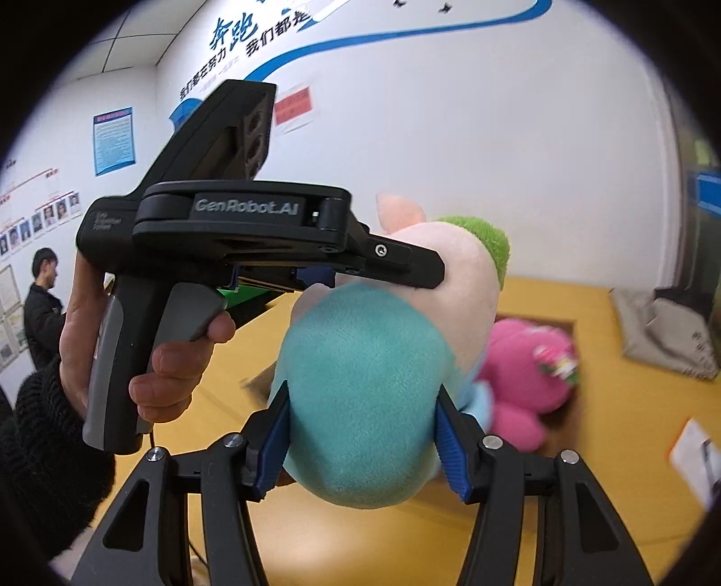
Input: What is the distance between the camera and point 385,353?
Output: Roughly 0.115 m.
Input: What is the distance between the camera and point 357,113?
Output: Roughly 0.824 m.
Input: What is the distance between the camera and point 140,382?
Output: Roughly 0.108 m.
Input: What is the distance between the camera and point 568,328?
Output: Roughly 0.399 m.
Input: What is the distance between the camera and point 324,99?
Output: Roughly 0.846 m.
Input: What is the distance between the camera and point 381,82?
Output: Roughly 0.719 m.
